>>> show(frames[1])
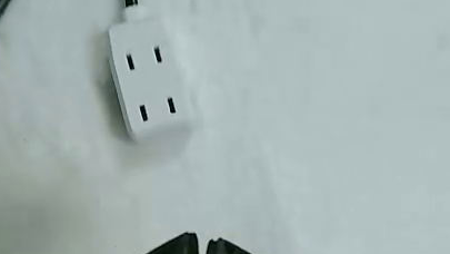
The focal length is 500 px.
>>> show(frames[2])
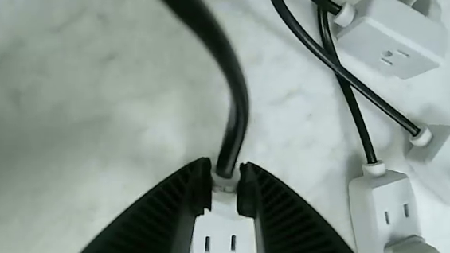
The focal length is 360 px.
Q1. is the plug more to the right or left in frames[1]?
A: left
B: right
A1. A

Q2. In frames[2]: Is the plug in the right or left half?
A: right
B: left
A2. A

